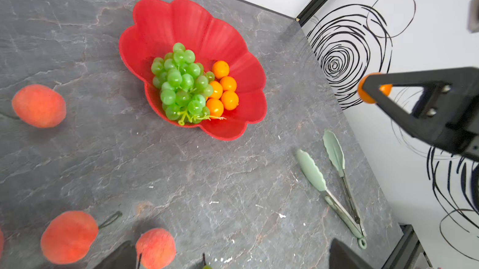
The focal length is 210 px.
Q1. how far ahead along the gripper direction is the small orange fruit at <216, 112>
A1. 10.1 in.

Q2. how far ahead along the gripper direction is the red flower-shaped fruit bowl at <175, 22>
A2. 13.7 in.

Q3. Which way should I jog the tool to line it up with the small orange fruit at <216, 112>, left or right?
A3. Left.

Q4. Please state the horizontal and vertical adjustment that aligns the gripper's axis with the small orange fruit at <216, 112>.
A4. 1.0 in to the left / 1.5 in down.

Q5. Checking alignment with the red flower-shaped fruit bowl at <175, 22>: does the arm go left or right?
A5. Left.

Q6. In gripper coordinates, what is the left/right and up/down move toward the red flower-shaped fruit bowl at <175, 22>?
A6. 3.9 in to the left / 3.4 in up.

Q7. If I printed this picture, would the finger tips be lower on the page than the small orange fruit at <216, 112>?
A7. Yes.

